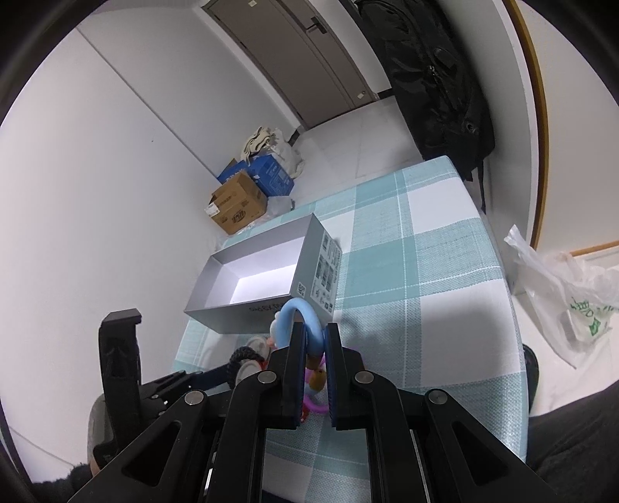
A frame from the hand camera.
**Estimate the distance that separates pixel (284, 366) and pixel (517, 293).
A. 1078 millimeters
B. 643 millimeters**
B

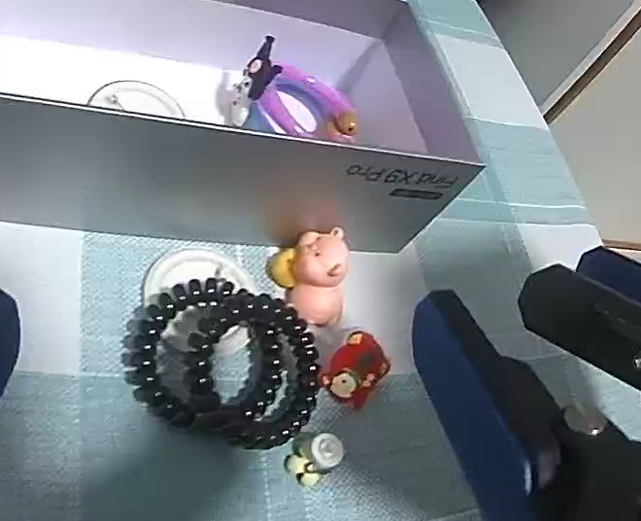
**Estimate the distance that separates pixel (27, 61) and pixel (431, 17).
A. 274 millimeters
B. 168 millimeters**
A

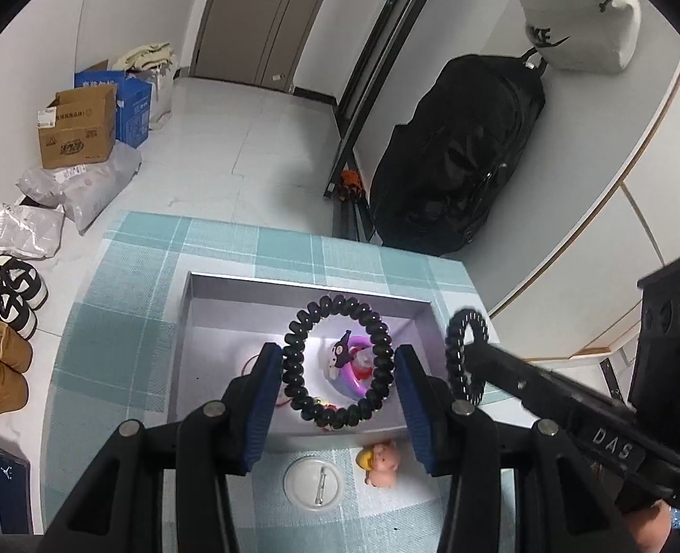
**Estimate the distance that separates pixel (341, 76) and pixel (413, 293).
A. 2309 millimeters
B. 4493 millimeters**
A

